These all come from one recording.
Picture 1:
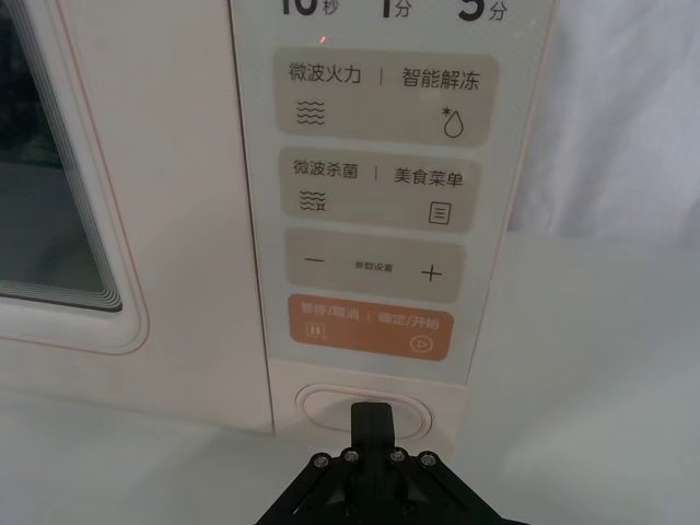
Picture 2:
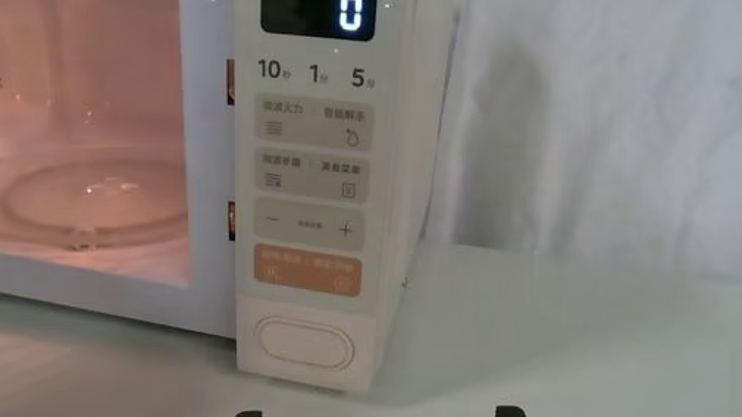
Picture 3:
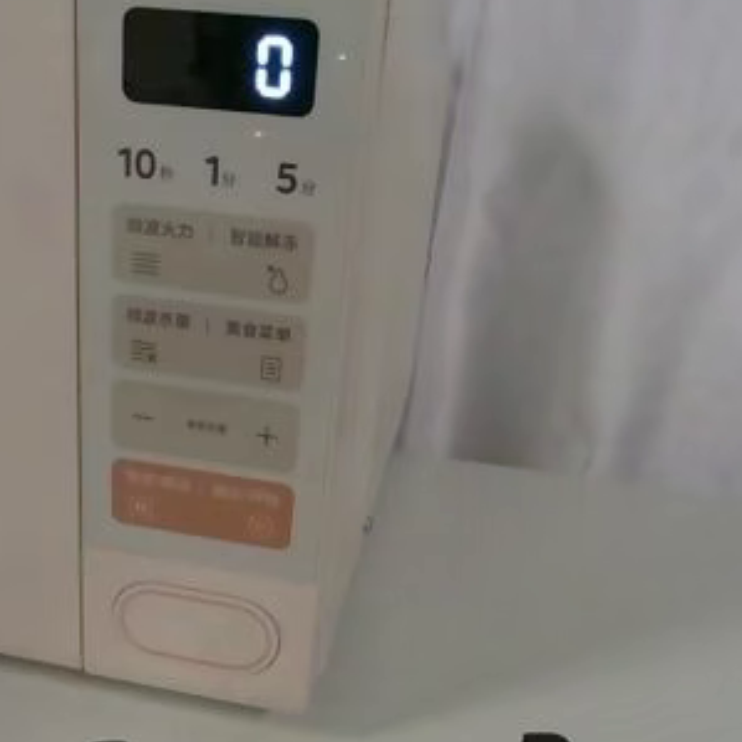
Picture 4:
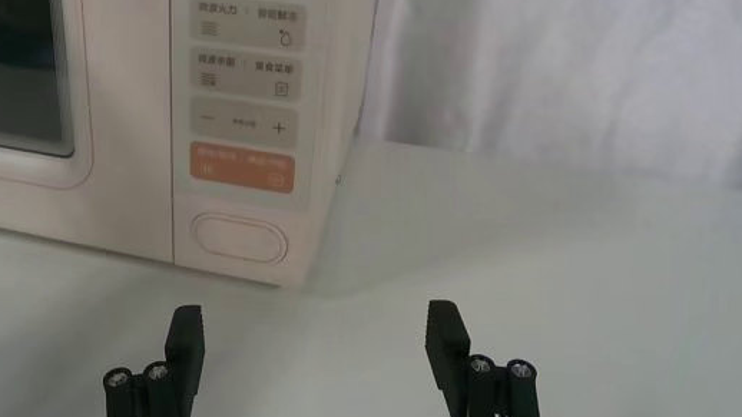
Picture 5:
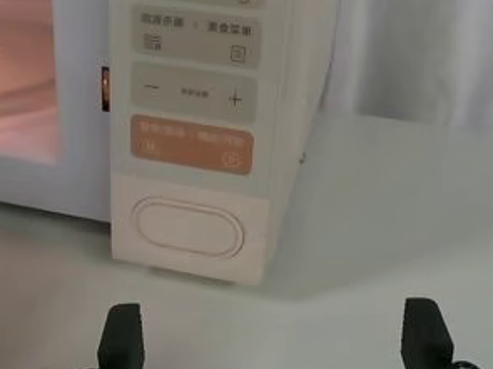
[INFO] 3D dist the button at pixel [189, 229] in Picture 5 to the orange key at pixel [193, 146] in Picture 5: 5 centimeters
